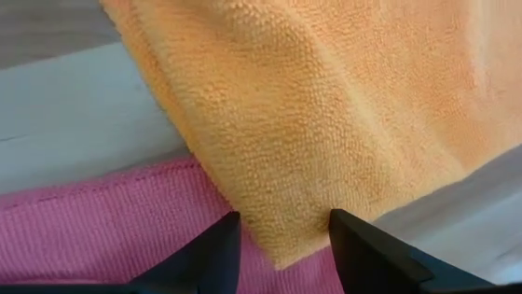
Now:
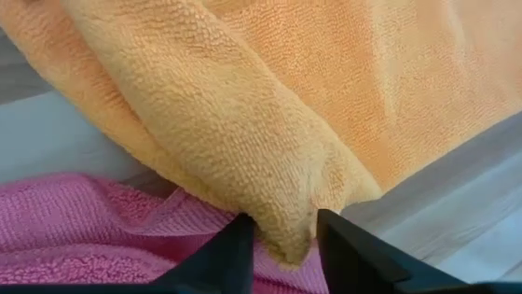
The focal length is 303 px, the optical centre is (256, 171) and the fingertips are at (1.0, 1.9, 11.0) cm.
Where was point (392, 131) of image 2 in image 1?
[483, 103]
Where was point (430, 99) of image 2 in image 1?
out of view
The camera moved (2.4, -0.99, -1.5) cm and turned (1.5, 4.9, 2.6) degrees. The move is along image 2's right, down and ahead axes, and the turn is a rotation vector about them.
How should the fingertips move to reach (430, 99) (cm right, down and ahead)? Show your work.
In image 1: out of view, so can't triangulate
Estimated depth: about 18.6 cm
Right of the camera = (x - centre x) * depth / focal length = (430 - 256) * 18.6 / 303 = 10.7 cm
Down from the camera = (y - centre y) * depth / focal length = (99 - 171) * 18.6 / 303 = -4.4 cm
From the fingertips = (right, down, depth) - fingertips = (10.7, -4.4, 18.6) - (1.0, 1.9, 11.0) = (9.7, -6.3, 7.6) cm
Between the fingers? no
